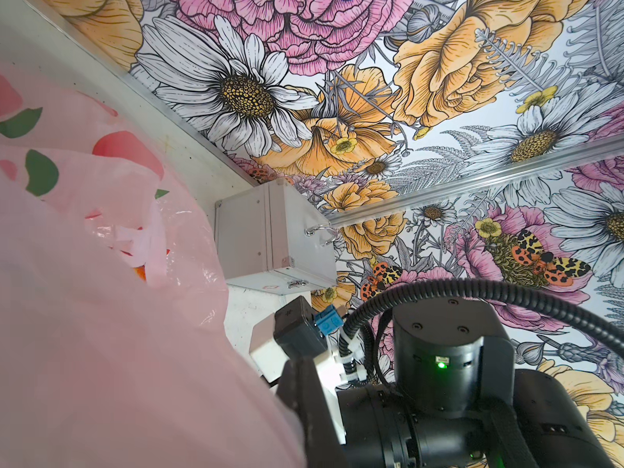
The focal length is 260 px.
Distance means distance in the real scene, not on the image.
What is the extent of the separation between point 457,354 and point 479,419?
0.067 meters

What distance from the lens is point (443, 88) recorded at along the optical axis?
1.725 feet

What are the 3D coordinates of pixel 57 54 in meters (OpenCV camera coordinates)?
(-0.323, -0.213, 0.309)

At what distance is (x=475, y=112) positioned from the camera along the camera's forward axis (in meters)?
0.594

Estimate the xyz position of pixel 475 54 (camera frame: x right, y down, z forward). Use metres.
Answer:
(0.289, -0.298, 0.469)

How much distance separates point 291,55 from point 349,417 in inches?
18.39

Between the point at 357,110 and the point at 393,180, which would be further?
the point at 393,180

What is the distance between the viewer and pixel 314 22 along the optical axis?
38.5cm

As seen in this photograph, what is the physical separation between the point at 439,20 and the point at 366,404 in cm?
50.4

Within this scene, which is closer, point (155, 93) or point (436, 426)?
point (436, 426)

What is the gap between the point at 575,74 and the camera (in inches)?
21.10

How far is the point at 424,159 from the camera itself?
726 mm

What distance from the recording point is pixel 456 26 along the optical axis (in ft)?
1.383

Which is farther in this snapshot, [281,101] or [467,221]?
[467,221]

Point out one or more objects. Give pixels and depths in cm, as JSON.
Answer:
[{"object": "silver metal case", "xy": [271, 239], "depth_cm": 45.1}]

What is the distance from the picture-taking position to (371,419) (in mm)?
203

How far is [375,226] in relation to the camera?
0.937m

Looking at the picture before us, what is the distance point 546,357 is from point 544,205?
1.213 feet
